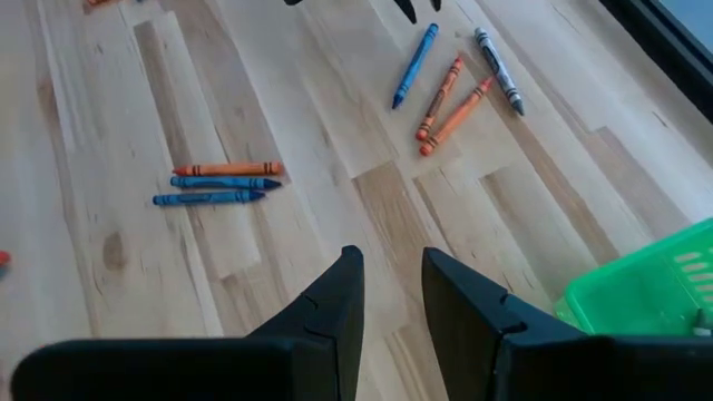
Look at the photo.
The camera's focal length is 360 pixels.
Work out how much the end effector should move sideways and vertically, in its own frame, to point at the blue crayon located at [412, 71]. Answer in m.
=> Right by 0.032 m, then up by 0.051 m.
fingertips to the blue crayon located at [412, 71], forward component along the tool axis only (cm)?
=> 23.4 cm.
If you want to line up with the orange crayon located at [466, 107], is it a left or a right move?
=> Right.
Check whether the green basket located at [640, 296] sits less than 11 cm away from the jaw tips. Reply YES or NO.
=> NO.
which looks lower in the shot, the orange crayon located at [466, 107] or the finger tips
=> The finger tips.
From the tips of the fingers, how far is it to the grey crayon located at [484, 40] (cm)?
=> 27.7 cm.
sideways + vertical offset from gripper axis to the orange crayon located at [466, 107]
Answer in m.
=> Right by 0.074 m, then up by 0.024 m.
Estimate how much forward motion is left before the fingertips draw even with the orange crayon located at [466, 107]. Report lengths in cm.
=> 20.8 cm.
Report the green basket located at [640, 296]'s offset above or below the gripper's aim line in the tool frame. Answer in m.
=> Down by 0.093 m.
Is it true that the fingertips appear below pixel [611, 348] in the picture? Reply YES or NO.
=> NO.
